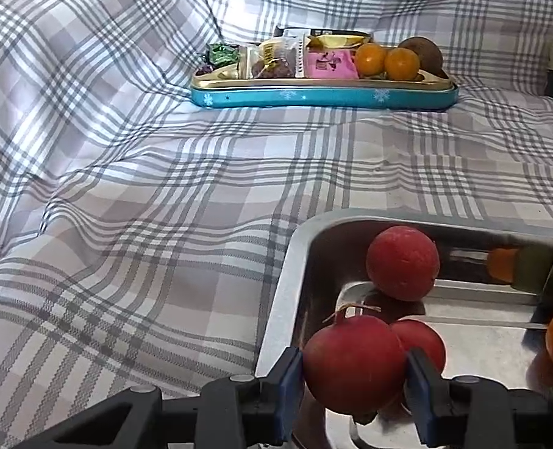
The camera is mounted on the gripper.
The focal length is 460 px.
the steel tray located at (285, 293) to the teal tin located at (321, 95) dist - 30.1 cm.
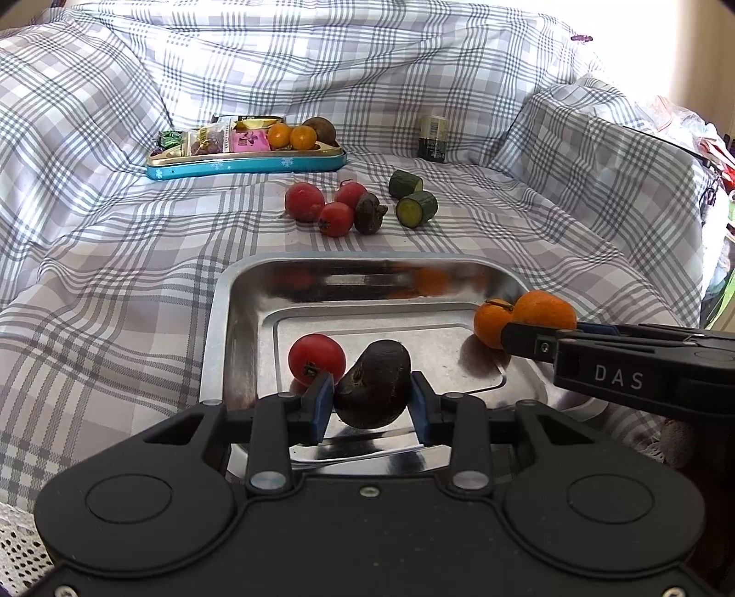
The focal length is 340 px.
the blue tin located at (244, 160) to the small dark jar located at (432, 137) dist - 35.6 cm.
